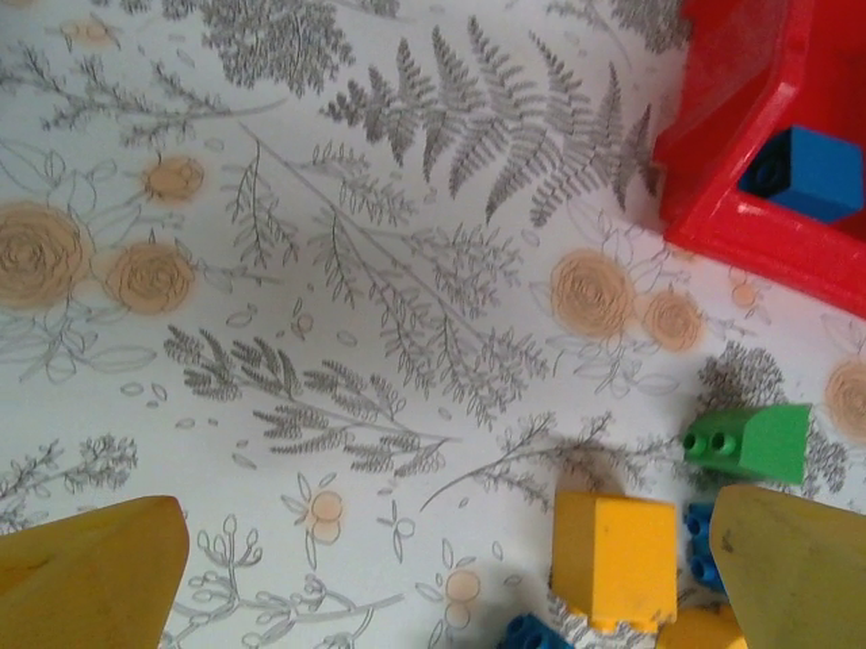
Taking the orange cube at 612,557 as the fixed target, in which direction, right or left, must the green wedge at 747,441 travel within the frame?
left
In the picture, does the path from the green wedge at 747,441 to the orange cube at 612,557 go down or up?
down
